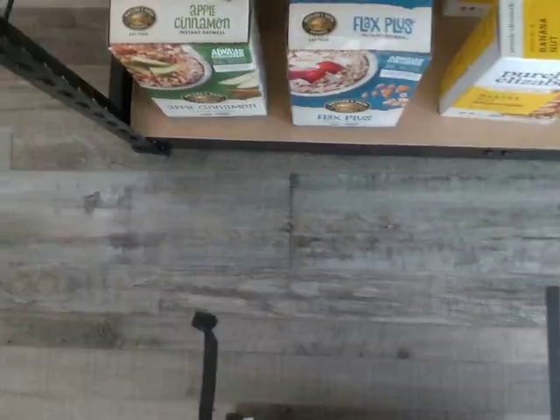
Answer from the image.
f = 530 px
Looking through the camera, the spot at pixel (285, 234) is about 72.6 cm away.
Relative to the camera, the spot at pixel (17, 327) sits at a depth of 73.9 cm.
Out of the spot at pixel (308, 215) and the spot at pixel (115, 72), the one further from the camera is the spot at pixel (308, 215).
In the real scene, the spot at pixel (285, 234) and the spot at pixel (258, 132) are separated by 15.0 cm, point to point.
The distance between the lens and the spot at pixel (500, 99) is 55.8 cm.
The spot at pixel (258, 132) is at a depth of 65.9 cm.
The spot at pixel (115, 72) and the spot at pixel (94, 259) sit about 26.6 cm from each other.
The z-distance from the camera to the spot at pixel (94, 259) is 74.0 cm.
